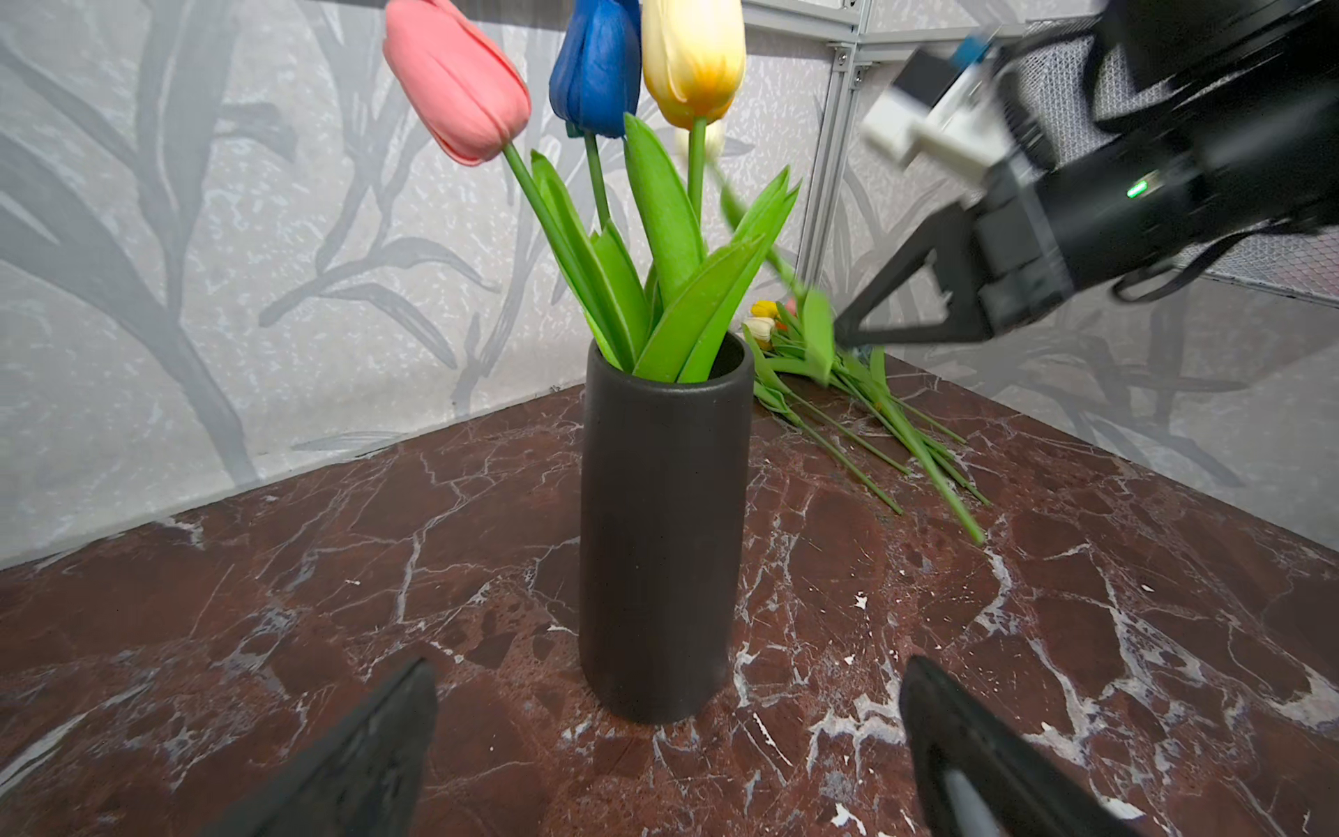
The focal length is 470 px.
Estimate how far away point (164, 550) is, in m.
0.369
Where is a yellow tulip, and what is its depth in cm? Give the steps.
Position in the image: (690, 30)
Opposite edges: (643, 64), (745, 64)
Size in pixels = 745 - 643 = 102 px
Physical size ≈ 3.4 cm
Distance = focal length × physical size / size in pixels = 470 × 3.4 / 102 = 15.7 cm
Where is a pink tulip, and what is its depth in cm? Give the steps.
Position in the image: (457, 77)
Opposite edges: (410, 102), (492, 42)
Size in pixels = √((492 - 410)² + (102 - 42)²) = 102 px
Physical size ≈ 3.3 cm
Distance = focal length × physical size / size in pixels = 470 × 3.3 / 102 = 15.2 cm
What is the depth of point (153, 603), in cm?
33.3
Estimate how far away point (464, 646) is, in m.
0.318
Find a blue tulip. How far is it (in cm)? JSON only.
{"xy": [597, 71], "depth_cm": 16.7}
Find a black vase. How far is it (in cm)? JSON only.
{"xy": [667, 434], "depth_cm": 18.6}
